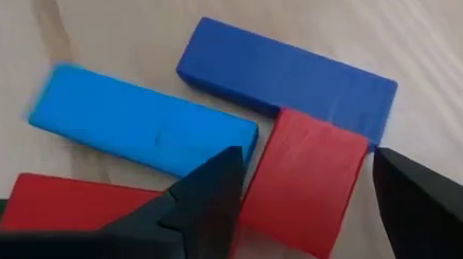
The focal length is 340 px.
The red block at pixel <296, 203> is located 0.7 inches from the end effector's fingertips.
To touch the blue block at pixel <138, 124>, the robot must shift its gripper 2.1 inches to the left, 0.4 inches up and 0.2 inches forward.
